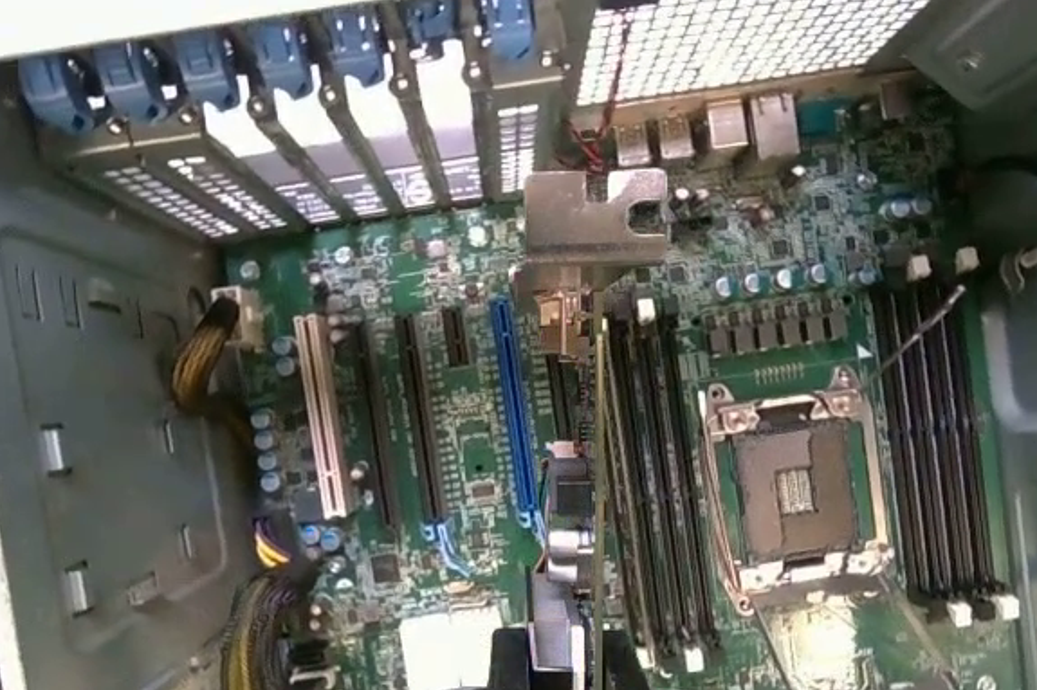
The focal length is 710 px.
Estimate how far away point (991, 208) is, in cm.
28.9
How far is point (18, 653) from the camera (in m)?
0.166
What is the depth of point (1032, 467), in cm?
29.1
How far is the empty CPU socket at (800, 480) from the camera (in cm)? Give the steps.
Actual span: about 8.4 cm
Edge pixels: (788, 397), (816, 590)
Span in pixels = sqrt((816 - 788)^2 + (590 - 397)^2) = 195 px
Distance from the camera = focal length * actual span / span in pixels = 710 * 8.4 / 195 = 30.6 cm
